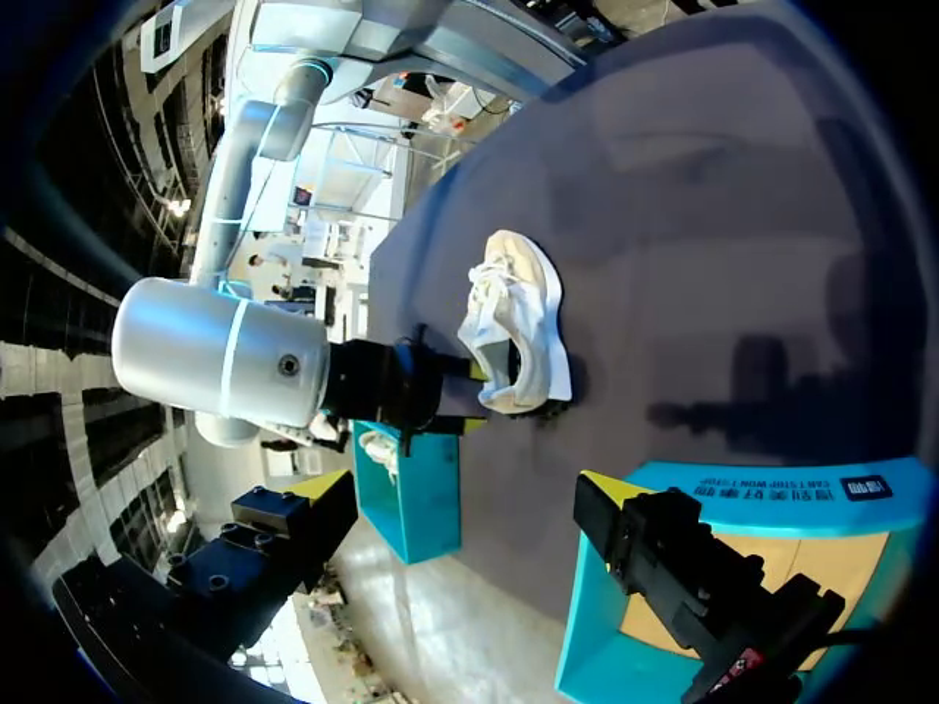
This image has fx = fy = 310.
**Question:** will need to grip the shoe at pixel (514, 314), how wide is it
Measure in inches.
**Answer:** 5.4

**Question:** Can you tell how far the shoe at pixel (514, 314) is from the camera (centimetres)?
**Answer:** 39.0

